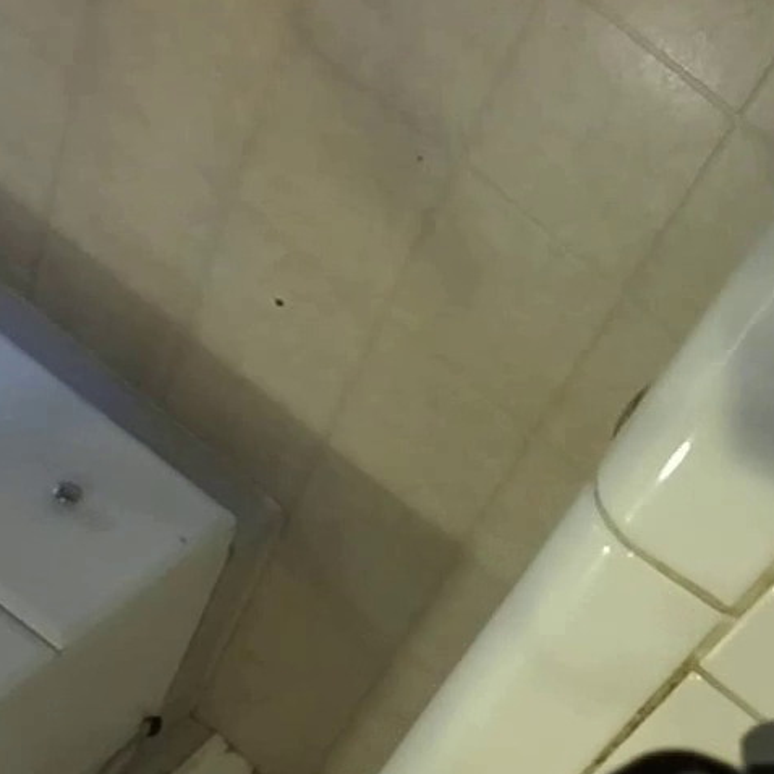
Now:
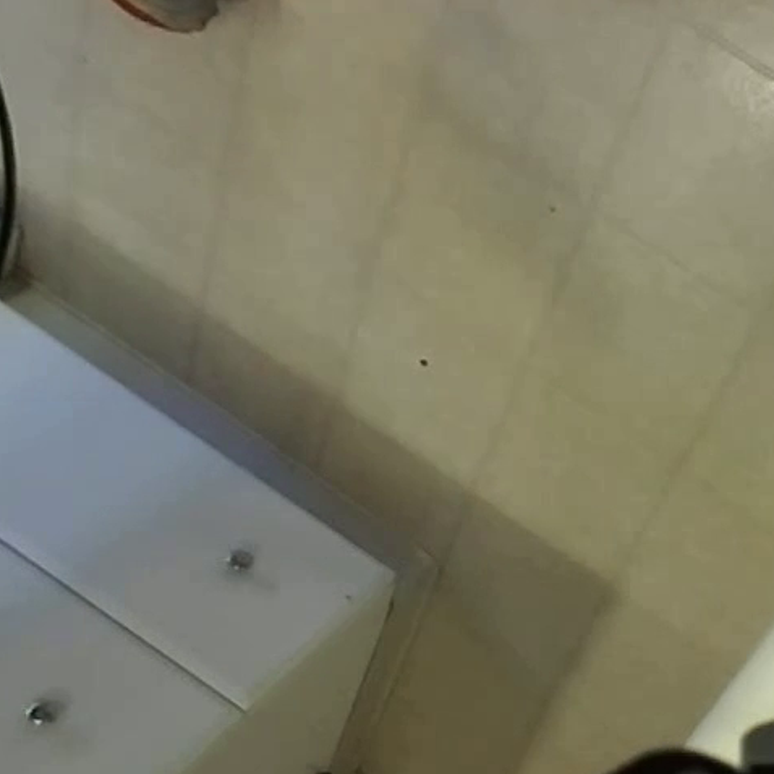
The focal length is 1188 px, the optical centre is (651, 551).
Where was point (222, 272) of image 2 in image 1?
[69, 187]
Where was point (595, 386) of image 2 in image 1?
[454, 343]
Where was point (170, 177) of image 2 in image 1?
[17, 79]
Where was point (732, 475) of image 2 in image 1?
[587, 446]
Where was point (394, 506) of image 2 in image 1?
[241, 447]
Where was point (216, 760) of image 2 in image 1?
[24, 699]
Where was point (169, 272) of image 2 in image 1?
[11, 181]
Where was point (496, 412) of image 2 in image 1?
[352, 360]
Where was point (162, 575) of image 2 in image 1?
out of view
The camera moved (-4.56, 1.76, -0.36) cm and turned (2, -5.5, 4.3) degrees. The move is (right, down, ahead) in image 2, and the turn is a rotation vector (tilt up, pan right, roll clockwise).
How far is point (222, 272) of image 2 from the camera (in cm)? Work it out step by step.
In image 1: (69, 187)
Lens distortion: small
Corrected for the turn = (69, 187) rotated by (-2, 5.5, -4.3) degrees = (187, 284)
Parallax in x = 187 − 222 = -35 px
Pixels from centre = 187 − 651 = -464 px
Depth = (focal length × move right − pixels from centre × move ahead) / parallax = (1188 × (-4.56) − (-464) × (-0.36)) / (-35) = (-5417.28 − 167.04) / (-35) = -5584.32 / (-35) = 159.6 cm
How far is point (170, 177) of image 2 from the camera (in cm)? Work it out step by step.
In image 1: (17, 79)
Lens distortion: small
Corrected for the turn = (17, 79) rotated by (-2, 5.5, -4.3) degrees = (134, 188)
Parallax in x = 134 − 170 = -36 px
Pixels from centre = 134 − 651 = -517 px
Depth = (focal length × move right − pixels from centre × move ahead) / parallax = (1188 × (-4.56) − (-517) × (-0.36)) / (-36) = (-5417.28 − 186.12) / (-36) = -5603.4 / (-36) = 155.6 cm
